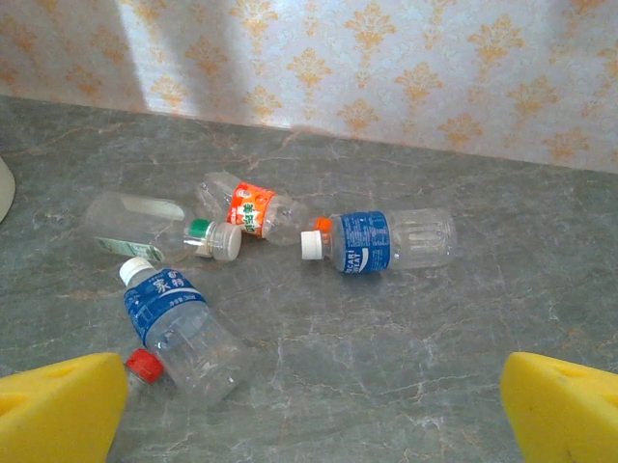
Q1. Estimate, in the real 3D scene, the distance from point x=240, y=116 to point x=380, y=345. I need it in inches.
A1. Around 15.5 inches.

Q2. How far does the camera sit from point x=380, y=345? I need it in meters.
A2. Somewhere near 0.373 meters.

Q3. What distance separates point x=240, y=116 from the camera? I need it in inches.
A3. The camera is 22.6 inches from point x=240, y=116.

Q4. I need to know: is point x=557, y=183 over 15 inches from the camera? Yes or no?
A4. Yes.

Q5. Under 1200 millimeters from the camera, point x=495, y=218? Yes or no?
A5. Yes.

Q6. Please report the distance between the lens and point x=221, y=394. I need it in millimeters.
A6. About 322 millimeters from the camera.

